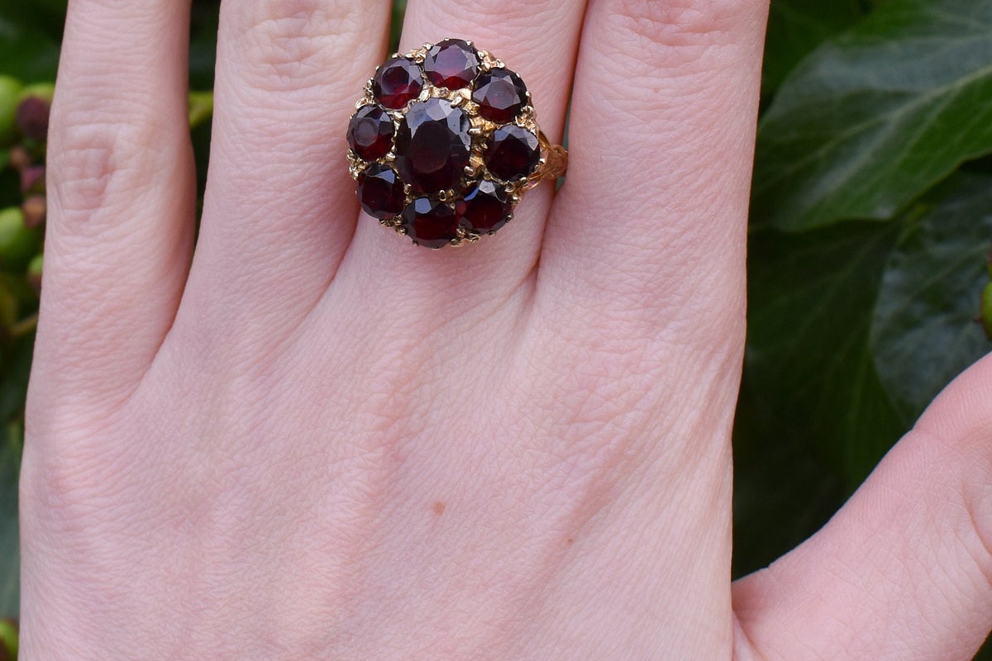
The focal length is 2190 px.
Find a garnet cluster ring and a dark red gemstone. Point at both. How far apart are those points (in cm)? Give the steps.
Garnet cluster ring: at (447, 143), depth ~ 20.7 cm
Dark red gemstone: at (433, 145), depth ~ 20.7 cm
Gap across the image ~ 0.1 cm
Depth gap = 20.7 - 20.7 = 0.0 cm
Distance = sqrt(gap across the image**2 + depth gap**2) = sqrt(0.1**2 + 0.0**2) = 0.1 cm
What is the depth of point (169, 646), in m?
0.214
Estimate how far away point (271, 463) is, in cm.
21.6
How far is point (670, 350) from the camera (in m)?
0.212
